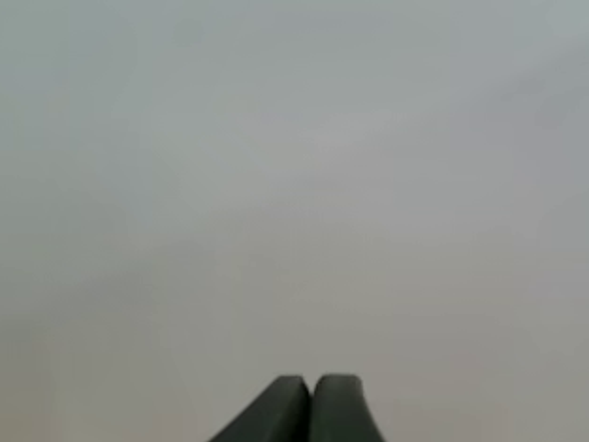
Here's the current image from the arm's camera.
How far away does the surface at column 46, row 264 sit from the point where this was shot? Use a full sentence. The depth of the surface at column 46, row 264 is 0.413 meters.
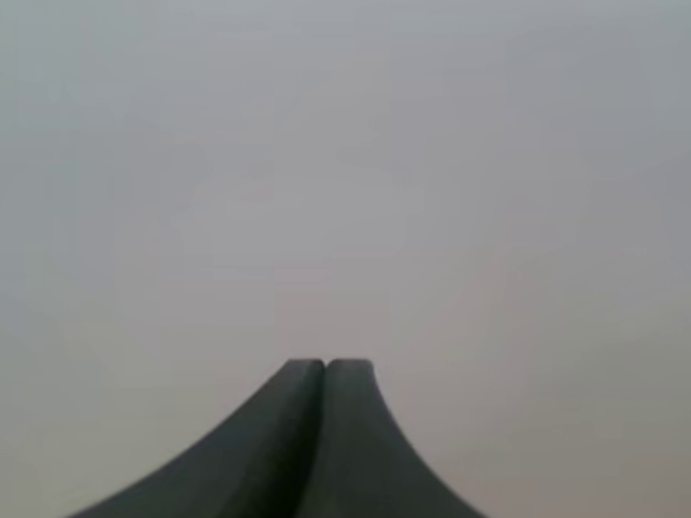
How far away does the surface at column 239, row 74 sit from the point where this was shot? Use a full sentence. The depth of the surface at column 239, row 74 is 0.337 meters.
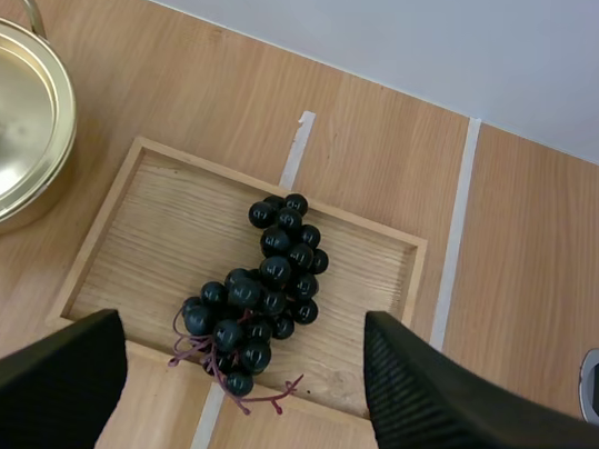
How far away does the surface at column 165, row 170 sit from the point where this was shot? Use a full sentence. The depth of the surface at column 165, row 170 is 0.364 meters.
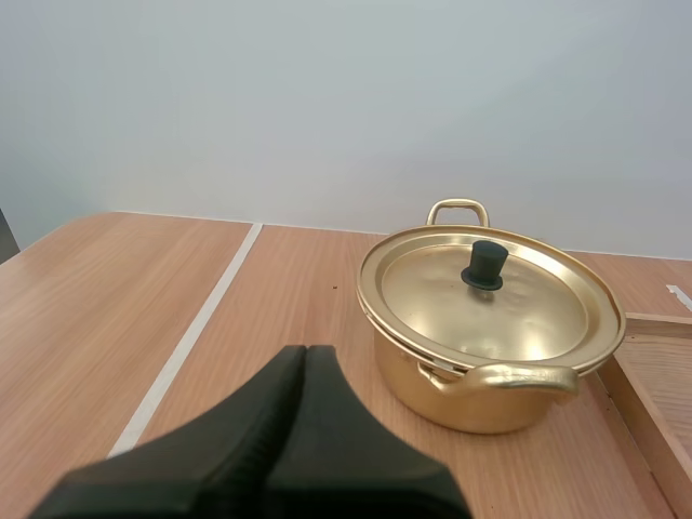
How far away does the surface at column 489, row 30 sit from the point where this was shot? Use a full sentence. The depth of the surface at column 489, row 30 is 0.386 meters.
